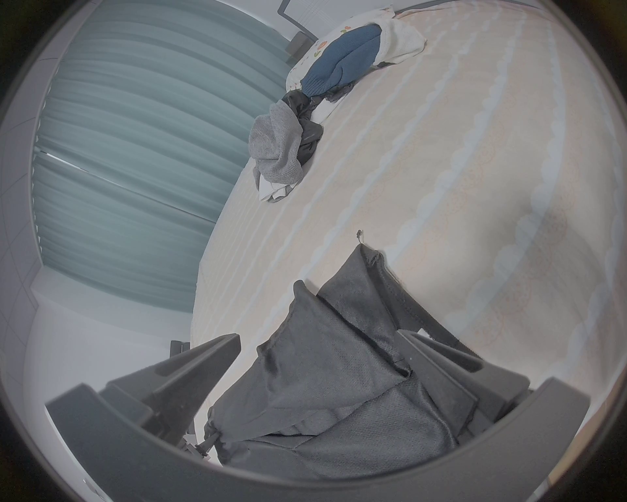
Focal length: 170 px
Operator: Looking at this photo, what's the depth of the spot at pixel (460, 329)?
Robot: 8.5 cm
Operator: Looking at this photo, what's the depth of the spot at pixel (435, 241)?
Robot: 11.5 cm
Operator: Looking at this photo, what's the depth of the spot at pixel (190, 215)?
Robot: 134.8 cm
